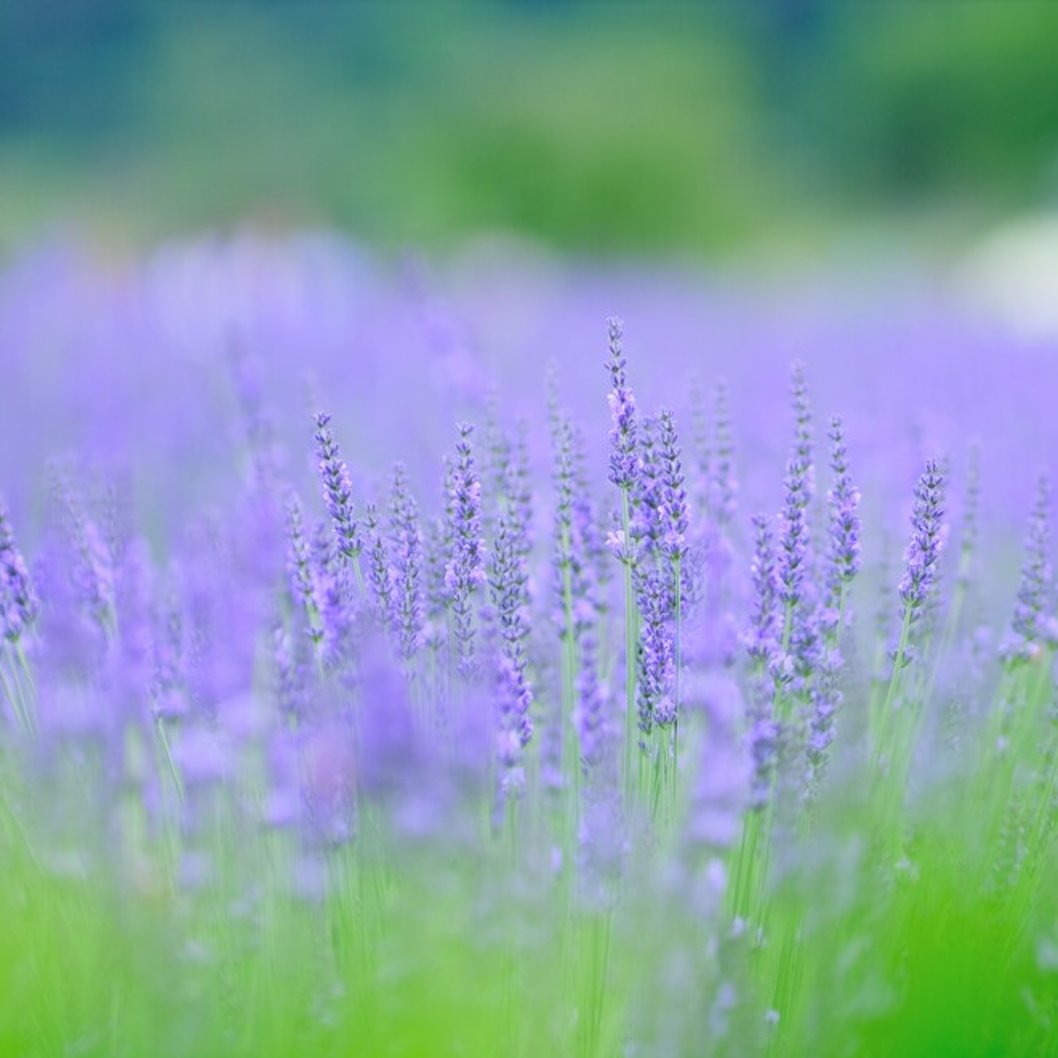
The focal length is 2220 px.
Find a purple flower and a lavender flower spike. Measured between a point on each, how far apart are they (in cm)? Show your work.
Purple flower: at (509, 655), depth ≈ 61.9 cm
Lavender flower spike: at (464, 545), depth ≈ 61.1 cm
Difference in the image plane ≈ 3.3 cm
Depth difference = 61.9 - 61.1 = 0.8 cm
Distance = sqrt(difference in the image plane^2 + depth difference^2) = sqrt(3.3^2 + 0.8^2) = 3.4 cm
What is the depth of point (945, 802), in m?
0.654
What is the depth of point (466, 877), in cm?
57.9
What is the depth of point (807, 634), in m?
0.646
